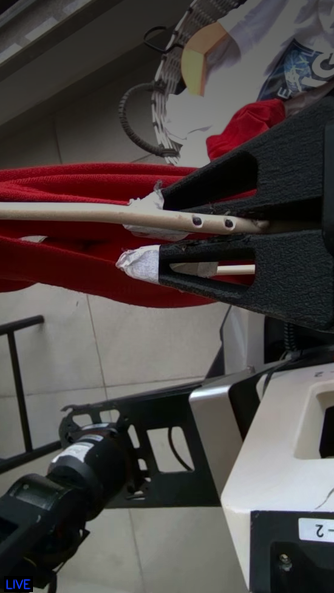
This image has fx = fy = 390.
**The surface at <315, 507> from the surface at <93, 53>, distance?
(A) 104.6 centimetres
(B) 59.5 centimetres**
A

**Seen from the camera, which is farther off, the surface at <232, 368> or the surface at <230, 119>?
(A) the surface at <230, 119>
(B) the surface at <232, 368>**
B

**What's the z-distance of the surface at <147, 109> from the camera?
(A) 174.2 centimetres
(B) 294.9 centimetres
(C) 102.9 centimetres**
C

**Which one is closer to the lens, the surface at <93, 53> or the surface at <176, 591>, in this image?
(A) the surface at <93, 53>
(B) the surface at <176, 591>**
A

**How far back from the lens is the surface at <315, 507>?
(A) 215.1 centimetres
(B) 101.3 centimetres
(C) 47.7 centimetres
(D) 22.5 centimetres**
D

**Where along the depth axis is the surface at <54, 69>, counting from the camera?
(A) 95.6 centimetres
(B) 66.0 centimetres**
A

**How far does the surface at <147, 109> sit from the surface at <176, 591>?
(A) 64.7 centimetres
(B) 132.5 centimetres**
B

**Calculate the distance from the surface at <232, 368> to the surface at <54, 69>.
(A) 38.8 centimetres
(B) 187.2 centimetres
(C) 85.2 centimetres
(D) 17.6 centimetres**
C

